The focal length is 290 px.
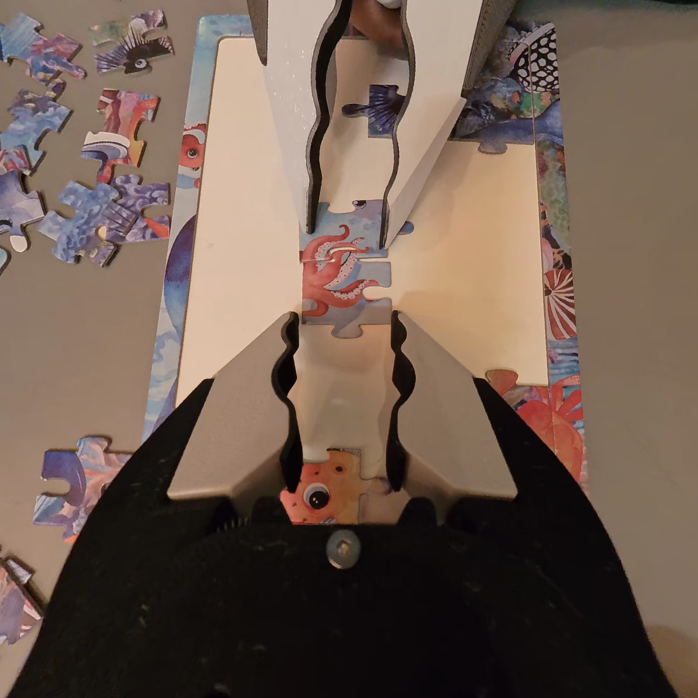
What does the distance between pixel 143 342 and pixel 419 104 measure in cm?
16.7

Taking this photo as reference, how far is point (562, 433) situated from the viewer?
14.4 cm

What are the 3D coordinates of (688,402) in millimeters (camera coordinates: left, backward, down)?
(-168, -145, 27)

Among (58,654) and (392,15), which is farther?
(392,15)

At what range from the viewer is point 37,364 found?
0.497 ft

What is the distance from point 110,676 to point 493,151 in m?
0.230

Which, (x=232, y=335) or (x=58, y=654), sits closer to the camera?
(x=58, y=654)

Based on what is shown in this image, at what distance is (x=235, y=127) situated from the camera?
170 millimetres

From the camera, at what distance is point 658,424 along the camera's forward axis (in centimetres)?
14.4

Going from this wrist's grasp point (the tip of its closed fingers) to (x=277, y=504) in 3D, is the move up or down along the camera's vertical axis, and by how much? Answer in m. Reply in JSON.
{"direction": "down", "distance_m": 0.046}

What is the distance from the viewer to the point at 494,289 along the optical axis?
15.5 cm

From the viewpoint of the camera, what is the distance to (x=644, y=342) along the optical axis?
14.9 centimetres

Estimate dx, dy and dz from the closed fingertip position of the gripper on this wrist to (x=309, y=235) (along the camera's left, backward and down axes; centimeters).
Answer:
(2.2, -0.8, -4.8)

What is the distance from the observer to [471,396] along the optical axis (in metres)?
0.088

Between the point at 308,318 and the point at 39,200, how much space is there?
16.7 cm

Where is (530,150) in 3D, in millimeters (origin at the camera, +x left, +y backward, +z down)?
(-103, -166, -112)

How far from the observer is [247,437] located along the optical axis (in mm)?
75

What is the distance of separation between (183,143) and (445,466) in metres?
0.213

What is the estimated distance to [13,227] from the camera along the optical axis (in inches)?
6.37

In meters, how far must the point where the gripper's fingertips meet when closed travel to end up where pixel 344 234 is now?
0.049

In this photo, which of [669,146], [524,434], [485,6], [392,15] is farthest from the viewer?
[669,146]

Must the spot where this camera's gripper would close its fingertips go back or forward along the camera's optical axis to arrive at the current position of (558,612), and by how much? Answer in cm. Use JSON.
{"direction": "back", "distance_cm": 10.9}

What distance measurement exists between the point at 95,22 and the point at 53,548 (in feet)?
0.988

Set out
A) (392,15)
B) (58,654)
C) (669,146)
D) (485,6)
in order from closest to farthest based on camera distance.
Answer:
(58,654)
(485,6)
(392,15)
(669,146)

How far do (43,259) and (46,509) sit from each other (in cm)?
13.0

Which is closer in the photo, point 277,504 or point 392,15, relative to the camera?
point 277,504

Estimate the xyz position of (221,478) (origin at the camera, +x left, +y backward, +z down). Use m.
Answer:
(0.028, -0.065, 0.029)
